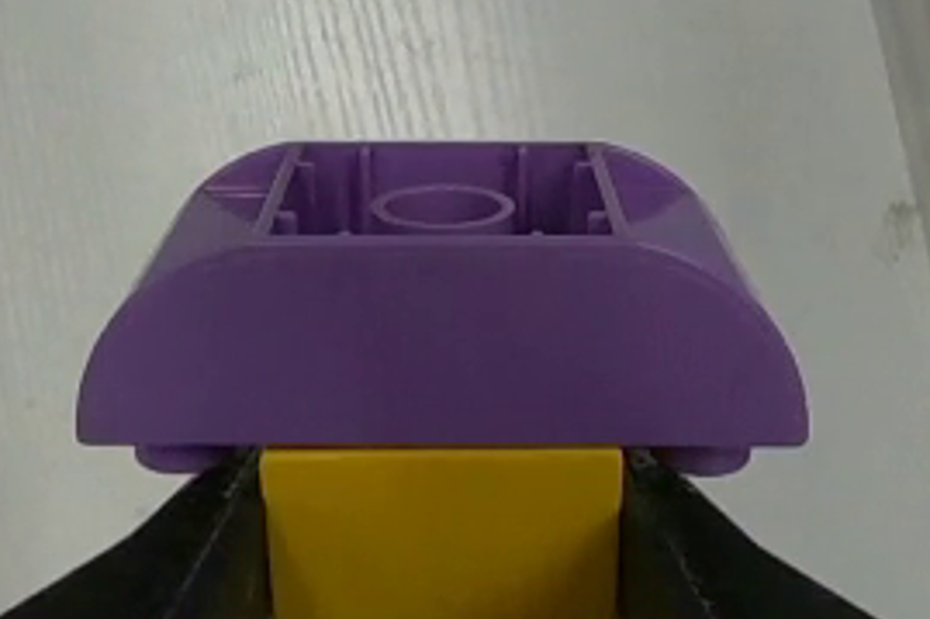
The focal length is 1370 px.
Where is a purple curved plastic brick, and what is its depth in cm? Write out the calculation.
Pixel: (340, 292)
Edges: (123, 304), (763, 308)
Span in the image = √((763 - 123)² + (308 - 304)²) = 640 px
Physical span ≈ 5.4 cm
Depth = focal length · physical span / span in the image = 1370 · 5.4 / 640 = 11.6 cm
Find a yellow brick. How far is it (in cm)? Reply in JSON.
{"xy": [395, 544], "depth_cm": 12.1}
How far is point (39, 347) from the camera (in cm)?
34.3
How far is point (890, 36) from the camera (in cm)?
42.8
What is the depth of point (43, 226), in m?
0.346
